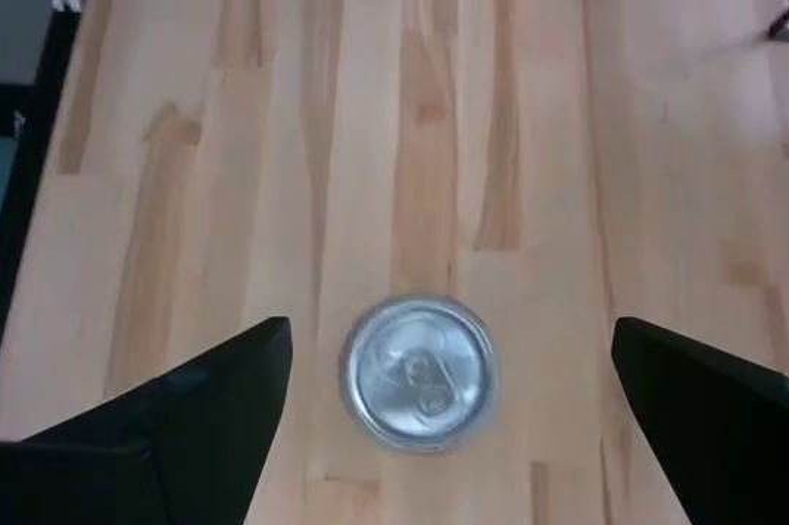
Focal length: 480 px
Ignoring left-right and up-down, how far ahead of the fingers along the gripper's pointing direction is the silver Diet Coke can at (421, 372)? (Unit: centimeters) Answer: 5.3
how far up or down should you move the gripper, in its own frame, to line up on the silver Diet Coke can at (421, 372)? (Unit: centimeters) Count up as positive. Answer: -4.4
